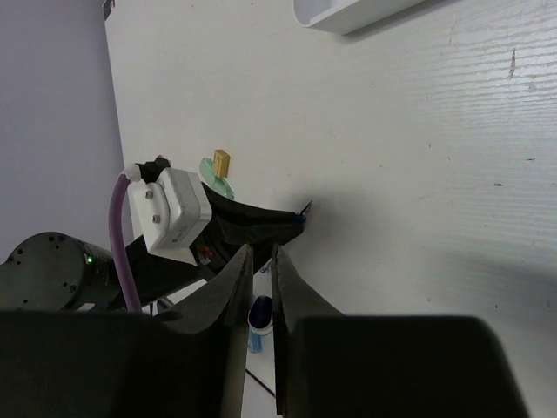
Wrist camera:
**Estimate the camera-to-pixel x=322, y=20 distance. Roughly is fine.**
approximately 243 mm

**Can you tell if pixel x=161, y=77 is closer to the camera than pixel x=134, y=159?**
yes

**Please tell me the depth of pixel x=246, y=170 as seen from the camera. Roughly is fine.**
approximately 430 mm

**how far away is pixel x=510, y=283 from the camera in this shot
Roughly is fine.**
approximately 210 mm

